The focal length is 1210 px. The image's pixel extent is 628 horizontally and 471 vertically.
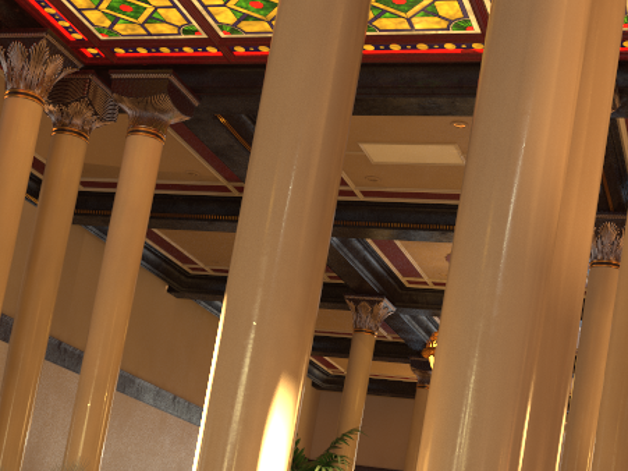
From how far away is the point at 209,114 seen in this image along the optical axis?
12392 mm

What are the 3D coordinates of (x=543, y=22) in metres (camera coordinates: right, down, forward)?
(0.77, -0.71, 4.32)

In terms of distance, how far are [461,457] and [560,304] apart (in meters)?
1.16

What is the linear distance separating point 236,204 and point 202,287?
4.40 metres

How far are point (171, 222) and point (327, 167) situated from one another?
11.9m

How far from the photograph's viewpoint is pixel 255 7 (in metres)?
10.7

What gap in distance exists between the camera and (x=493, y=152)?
4.23 metres

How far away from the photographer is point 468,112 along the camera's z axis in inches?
447

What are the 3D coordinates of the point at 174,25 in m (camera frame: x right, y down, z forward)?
(-1.28, -1.84, 11.28)

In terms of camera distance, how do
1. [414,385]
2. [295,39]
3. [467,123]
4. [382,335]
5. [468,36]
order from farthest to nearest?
[414,385] → [382,335] → [467,123] → [468,36] → [295,39]

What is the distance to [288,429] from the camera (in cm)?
427

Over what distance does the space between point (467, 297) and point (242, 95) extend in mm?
7981

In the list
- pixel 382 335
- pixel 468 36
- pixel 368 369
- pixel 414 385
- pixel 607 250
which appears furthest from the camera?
pixel 414 385

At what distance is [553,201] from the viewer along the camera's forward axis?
4.21 meters

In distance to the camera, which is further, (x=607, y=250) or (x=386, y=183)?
(x=386, y=183)

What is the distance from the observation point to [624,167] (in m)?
12.8

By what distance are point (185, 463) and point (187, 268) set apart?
381 cm

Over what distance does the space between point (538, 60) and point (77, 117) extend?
8198mm

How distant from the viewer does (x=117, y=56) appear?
1211 centimetres

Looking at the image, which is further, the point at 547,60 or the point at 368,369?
the point at 368,369

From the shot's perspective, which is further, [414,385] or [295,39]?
[414,385]

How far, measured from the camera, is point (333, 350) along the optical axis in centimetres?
2295

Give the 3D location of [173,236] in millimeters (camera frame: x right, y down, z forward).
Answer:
(-2067, 28, 18023)
